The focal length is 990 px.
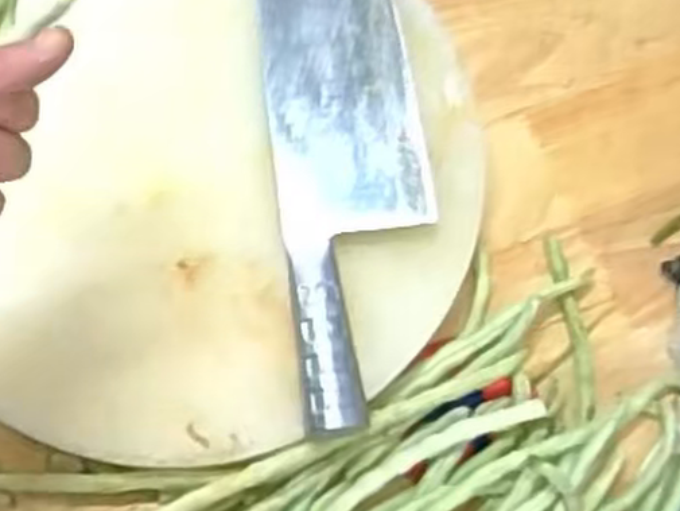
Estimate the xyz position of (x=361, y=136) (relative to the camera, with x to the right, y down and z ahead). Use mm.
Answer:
(13, -71, 596)

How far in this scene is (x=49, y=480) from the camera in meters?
0.551

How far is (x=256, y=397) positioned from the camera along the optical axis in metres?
0.554

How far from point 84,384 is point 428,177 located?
0.234 meters

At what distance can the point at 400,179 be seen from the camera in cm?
59.1

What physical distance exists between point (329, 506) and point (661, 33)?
0.391 meters

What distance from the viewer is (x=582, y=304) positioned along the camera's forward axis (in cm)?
63.3

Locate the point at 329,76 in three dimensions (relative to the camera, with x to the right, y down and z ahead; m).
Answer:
(-0.007, -0.110, 0.605)

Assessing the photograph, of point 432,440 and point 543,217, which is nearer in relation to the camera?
point 432,440

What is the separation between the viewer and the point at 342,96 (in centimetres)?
60.2

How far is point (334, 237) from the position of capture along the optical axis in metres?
0.573

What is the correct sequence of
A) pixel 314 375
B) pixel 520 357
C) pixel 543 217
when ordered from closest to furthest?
pixel 314 375
pixel 520 357
pixel 543 217

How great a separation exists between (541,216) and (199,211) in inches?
8.82

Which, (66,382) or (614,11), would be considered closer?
(66,382)

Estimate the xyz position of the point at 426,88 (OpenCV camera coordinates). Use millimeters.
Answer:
(53, -104, 618)

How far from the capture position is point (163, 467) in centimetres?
55.0

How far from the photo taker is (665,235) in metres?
0.655

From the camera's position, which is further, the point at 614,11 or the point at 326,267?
the point at 614,11

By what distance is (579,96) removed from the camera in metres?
0.676

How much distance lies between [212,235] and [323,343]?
95 mm

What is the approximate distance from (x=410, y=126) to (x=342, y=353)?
15.2 centimetres

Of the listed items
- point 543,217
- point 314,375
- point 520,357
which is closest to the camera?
point 314,375

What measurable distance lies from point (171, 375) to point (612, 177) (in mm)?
317
